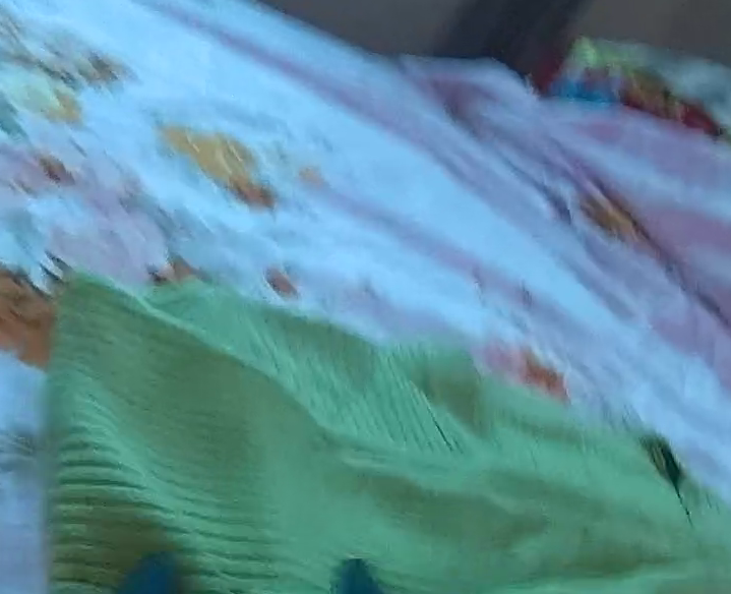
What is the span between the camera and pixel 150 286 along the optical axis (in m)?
0.252

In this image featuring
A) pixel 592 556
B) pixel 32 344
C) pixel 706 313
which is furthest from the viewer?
pixel 706 313

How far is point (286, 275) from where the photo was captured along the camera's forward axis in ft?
1.045

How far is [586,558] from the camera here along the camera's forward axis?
0.869 ft

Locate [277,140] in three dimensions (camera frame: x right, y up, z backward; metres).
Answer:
(-0.053, 0.098, -0.463)

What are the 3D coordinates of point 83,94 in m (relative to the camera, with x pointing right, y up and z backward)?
(-0.142, 0.109, -0.365)

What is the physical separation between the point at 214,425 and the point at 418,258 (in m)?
0.246

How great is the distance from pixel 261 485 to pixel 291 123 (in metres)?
0.365

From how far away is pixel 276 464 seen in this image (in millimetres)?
199

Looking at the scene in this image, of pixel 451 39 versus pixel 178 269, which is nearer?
pixel 178 269

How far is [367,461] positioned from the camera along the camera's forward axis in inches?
9.21

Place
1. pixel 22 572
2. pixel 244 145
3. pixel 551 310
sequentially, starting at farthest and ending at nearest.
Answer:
pixel 551 310 > pixel 244 145 > pixel 22 572

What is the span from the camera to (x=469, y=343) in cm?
36.1

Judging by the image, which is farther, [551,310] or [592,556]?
[551,310]

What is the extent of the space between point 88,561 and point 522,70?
1.664 meters

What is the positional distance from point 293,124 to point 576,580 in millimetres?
368

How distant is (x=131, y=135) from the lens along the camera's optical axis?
350 millimetres

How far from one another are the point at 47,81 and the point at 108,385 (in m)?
0.239

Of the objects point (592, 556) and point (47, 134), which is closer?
point (592, 556)

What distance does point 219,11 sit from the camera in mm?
717

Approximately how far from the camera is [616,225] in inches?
29.12

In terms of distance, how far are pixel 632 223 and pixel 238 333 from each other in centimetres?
58.9

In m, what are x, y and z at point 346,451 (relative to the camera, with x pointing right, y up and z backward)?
(-0.006, -0.048, -0.232)
